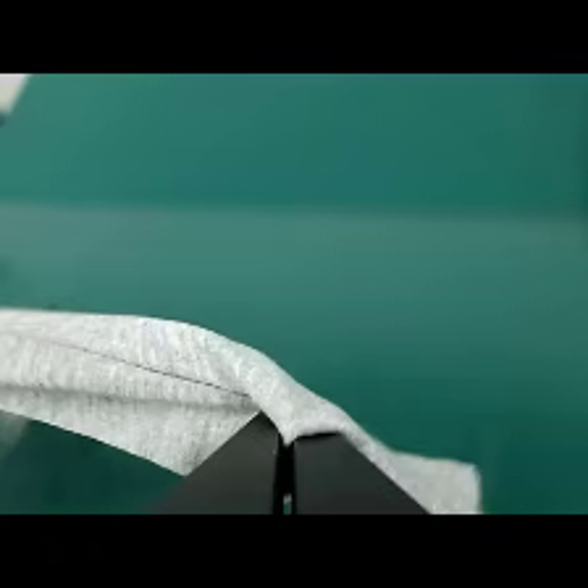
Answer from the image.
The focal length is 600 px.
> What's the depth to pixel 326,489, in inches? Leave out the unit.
4.4
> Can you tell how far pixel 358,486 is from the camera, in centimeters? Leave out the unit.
11.2
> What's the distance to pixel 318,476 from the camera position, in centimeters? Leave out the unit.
11.8
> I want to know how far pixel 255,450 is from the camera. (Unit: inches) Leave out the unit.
5.2
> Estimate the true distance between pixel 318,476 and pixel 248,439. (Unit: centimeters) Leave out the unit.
2.5
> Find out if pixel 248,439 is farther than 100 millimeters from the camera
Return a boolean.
True
